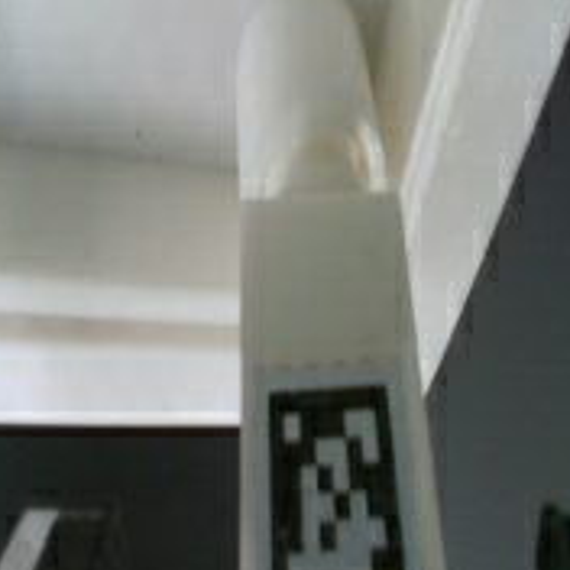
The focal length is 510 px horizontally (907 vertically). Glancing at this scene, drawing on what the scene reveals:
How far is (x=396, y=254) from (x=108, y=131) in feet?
0.26

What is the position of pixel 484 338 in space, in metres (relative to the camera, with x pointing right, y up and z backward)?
(0.075, -0.011, -0.192)

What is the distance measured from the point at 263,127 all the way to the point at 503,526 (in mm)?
216

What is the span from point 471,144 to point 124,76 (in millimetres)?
82

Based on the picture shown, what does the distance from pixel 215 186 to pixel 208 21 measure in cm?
2.6

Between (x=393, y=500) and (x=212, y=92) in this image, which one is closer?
(x=393, y=500)

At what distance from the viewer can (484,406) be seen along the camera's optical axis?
214mm

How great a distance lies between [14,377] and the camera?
0.13 meters

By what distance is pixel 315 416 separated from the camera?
82mm

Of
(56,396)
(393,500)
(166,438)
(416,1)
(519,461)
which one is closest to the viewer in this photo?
(393,500)

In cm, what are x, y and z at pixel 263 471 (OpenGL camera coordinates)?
(-0.3, -1.6, -7.9)

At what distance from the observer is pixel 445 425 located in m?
0.22

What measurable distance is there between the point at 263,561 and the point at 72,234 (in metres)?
0.08

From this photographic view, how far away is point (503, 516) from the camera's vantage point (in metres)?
0.26

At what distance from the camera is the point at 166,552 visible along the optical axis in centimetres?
23.8

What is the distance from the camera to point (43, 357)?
0.13 meters

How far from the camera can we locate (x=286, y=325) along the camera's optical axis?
86mm

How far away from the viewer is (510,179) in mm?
117

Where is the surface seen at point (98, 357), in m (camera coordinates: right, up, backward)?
(-0.047, -0.010, -0.130)

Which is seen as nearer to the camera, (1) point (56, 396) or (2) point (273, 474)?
(2) point (273, 474)

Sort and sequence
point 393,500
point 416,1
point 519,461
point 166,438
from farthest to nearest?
point 519,461, point 166,438, point 416,1, point 393,500

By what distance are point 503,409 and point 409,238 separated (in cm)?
11.8

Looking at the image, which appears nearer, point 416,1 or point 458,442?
point 416,1
